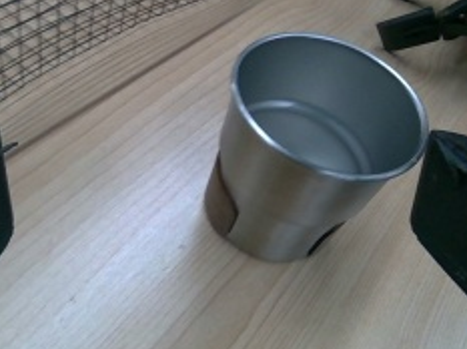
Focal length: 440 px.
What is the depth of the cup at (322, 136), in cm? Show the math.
Physical size ~ 10.2 cm
Edges: (295, 259), (343, 43)
Size in pixels = sqrt((343 - 295)**2 + (259 - 43)**2) = 221 px
Depth = focal length * physical size / size in pixels = 440 * 10.2 / 221 = 20.3 cm
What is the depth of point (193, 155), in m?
0.250
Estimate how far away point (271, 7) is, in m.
0.355
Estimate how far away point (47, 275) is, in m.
0.197
